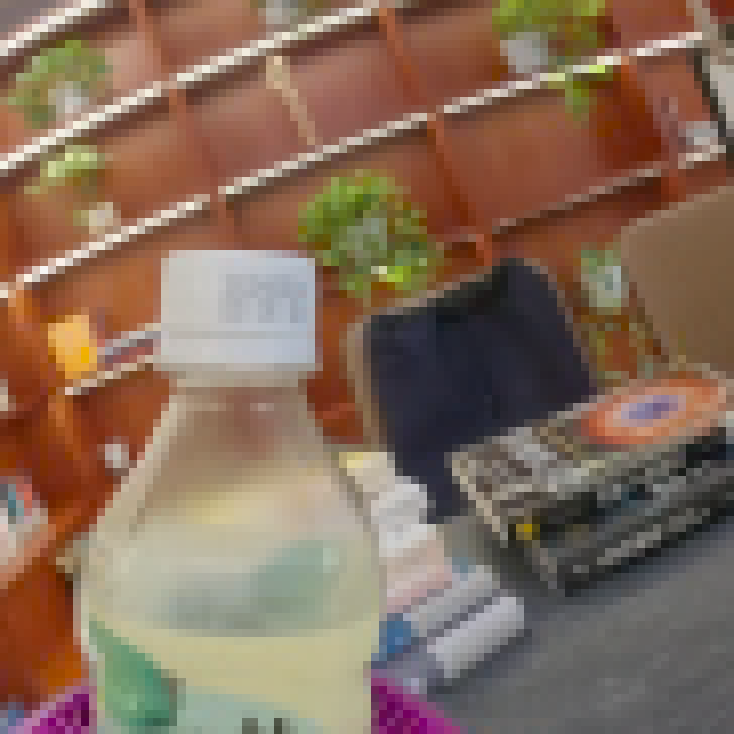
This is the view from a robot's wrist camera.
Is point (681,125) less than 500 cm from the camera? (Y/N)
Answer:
Y
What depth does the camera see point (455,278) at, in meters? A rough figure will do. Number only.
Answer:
2.42
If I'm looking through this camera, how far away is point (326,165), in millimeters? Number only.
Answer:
2433
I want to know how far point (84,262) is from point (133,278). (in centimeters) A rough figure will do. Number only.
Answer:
20
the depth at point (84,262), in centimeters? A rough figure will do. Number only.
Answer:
248
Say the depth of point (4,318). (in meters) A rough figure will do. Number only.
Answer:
2.43
